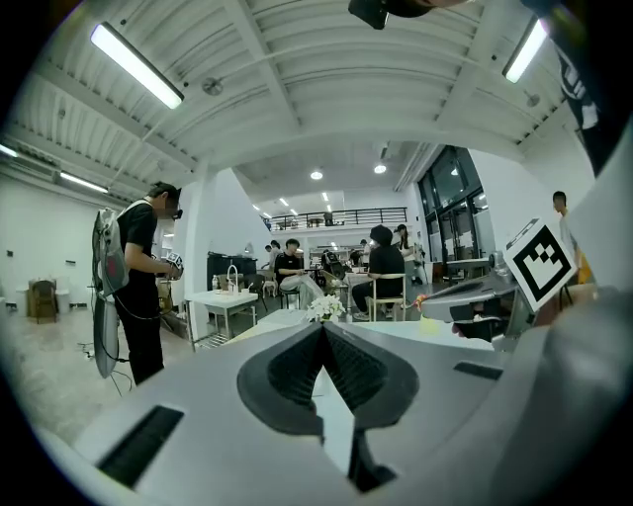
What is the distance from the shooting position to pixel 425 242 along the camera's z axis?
546.9 cm

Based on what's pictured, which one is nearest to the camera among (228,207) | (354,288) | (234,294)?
(234,294)

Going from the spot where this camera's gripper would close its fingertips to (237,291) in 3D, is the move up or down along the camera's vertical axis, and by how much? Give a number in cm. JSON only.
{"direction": "down", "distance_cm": 41.2}

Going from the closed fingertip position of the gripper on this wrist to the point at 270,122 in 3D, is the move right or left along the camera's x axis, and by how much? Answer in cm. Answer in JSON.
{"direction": "left", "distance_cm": 63.4}

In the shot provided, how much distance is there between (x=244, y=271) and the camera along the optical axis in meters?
2.95

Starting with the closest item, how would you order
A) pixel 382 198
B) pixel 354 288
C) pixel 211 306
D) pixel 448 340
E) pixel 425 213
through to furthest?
pixel 448 340
pixel 211 306
pixel 354 288
pixel 425 213
pixel 382 198

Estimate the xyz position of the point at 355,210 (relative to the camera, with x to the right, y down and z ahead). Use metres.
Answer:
(1.738, -1.938, 7.129)

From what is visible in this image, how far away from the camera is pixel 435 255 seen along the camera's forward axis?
5030 millimetres

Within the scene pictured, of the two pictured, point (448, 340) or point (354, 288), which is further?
point (354, 288)

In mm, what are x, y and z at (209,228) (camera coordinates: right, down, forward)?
(-1610, -310, 1860)

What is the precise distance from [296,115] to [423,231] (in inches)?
246.95

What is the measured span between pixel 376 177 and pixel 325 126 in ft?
20.34

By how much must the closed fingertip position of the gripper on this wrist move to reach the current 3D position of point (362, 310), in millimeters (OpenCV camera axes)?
(569, 781, 1811)

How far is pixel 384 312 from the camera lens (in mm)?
1900

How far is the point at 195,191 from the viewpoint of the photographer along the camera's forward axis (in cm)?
172.6

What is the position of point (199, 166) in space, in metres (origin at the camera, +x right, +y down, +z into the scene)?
(-1.925, -1.334, 1.801)

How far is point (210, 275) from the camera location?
6.639 feet

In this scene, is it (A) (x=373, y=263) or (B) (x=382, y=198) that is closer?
(A) (x=373, y=263)

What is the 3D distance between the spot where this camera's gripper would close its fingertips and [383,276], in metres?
1.53

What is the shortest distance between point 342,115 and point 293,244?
2040mm

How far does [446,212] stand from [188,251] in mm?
6788

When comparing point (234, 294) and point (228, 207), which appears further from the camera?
point (228, 207)

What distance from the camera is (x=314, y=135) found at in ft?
5.00

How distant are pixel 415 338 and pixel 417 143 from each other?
235.46 inches

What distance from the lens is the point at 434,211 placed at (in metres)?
4.81

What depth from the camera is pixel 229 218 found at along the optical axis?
127.47 inches

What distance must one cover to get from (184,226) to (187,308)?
1.53 meters
